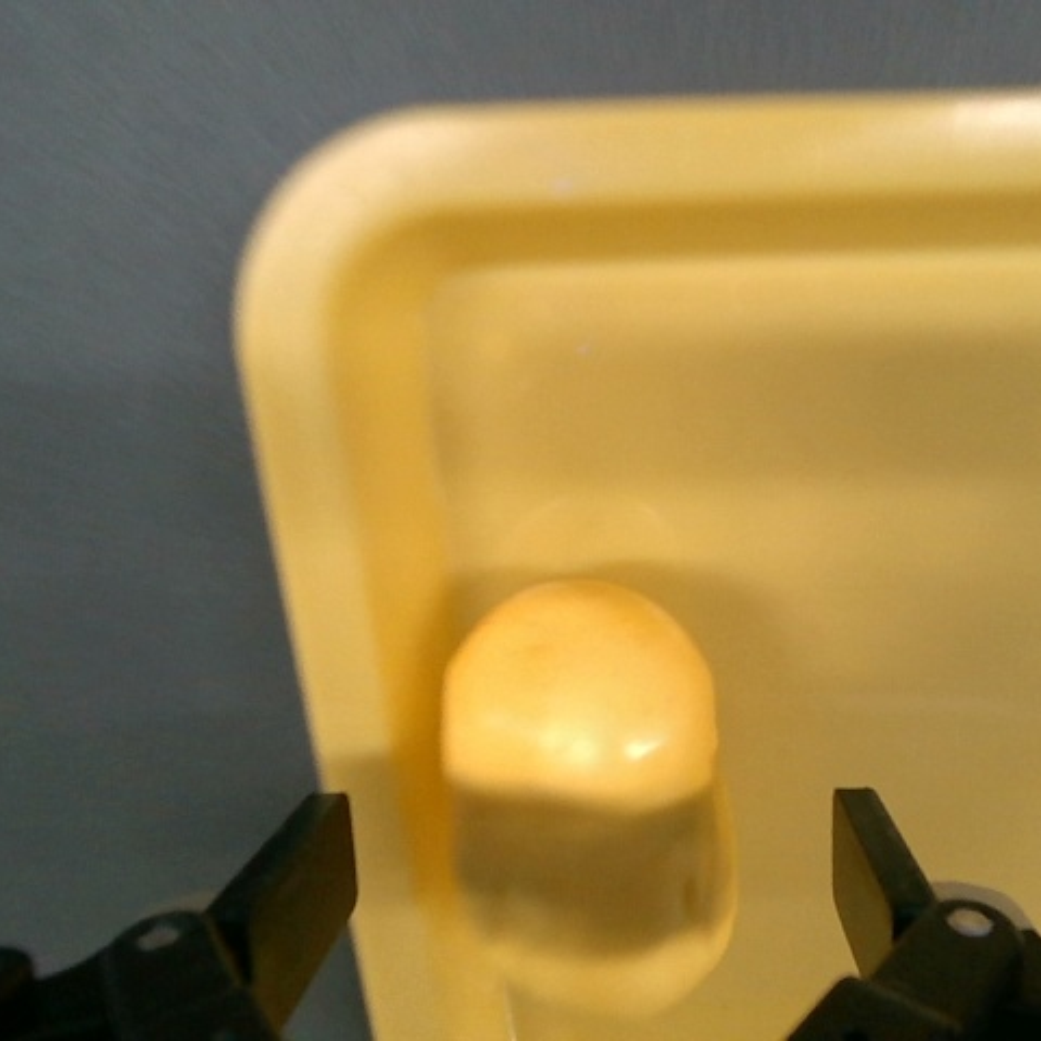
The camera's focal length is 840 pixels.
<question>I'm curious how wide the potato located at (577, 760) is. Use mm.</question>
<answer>~54 mm</answer>
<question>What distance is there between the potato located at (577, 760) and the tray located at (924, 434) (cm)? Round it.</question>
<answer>~10 cm</answer>
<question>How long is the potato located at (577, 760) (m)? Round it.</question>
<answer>~0.08 m</answer>
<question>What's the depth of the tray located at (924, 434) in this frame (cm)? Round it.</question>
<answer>~18 cm</answer>
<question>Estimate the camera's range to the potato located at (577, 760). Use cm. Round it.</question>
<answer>~15 cm</answer>
